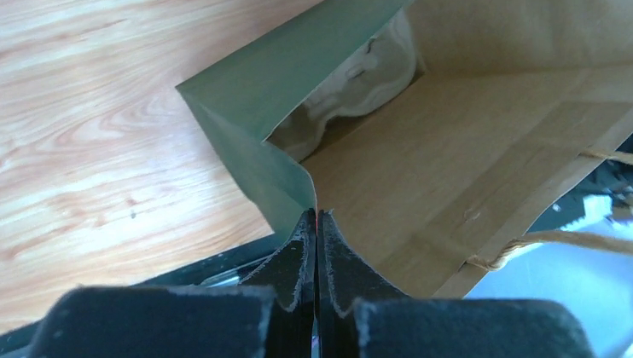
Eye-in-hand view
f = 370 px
Tell me the distance from the camera to the point at (420, 320).
1: 17 mm
2: 5 mm
3: 33 mm
4: 9 mm
3
Guess how far the point at (9, 62) is from the lens.
1: 170 mm
2: 322 mm
2
Give the depth of the point at (24, 172) relative to the camera.
1: 181 mm
2: 1272 mm
3: 347 mm
4: 664 mm
3
How far does the camera sit from the point at (31, 4)?
1: 603 mm
2: 315 mm
2
The point at (167, 283) is how far from the camera?
1: 764 mm
2: 415 mm
3: 1407 mm
4: 225 mm
2
Which one is more distant from the lens: the point at (145, 158) or the point at (471, 329)?
1: the point at (145, 158)
2: the point at (471, 329)
1
